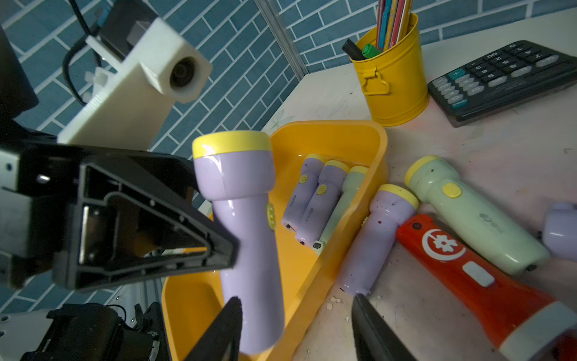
Someone directly behind the camera, looking where it looks, wants to face the calculator. Should they turn left or right? Return JSON. Answer: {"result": "right"}
Would a gripper starting at the left edge of the image have more or less risk of hitting the calculator than one at the right edge? Return JSON. Answer: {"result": "less"}
